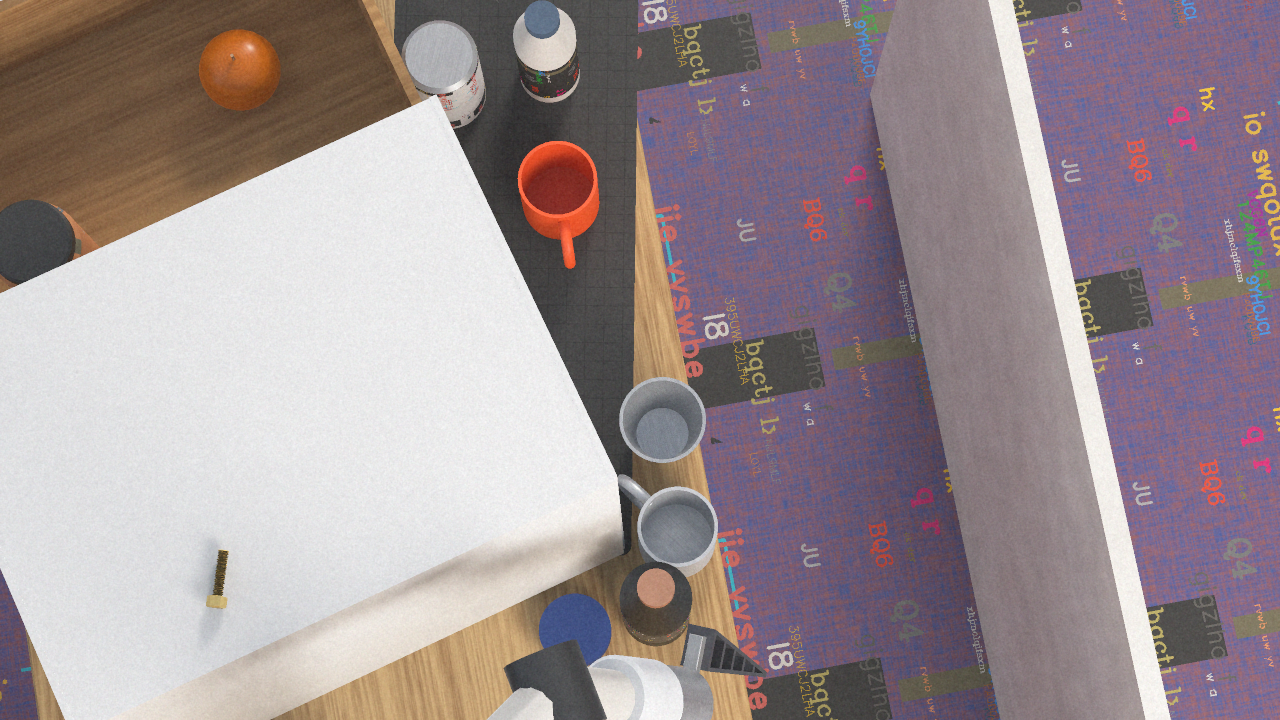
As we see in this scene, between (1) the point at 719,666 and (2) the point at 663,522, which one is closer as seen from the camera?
(1) the point at 719,666

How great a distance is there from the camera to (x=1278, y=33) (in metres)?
3.106

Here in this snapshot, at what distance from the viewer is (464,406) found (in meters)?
1.841

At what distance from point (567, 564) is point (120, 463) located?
469mm

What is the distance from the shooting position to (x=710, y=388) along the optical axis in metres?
3.034

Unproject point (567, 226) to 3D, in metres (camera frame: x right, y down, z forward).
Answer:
(-0.063, -0.116, 2.273)

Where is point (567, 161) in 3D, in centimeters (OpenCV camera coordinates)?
(-6.5, -17.7, 233.1)

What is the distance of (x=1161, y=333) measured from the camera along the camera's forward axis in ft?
9.982

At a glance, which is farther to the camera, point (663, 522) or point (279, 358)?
point (663, 522)

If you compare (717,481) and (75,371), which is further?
(717,481)

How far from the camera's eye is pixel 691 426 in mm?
2291

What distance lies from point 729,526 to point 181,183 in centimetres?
112.9

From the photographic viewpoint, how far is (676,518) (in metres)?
2.296

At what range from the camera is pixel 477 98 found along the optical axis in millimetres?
2320

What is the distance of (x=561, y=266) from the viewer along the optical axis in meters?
2.341

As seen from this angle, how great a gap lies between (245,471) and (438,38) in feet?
1.835

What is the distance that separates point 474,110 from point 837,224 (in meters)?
0.826
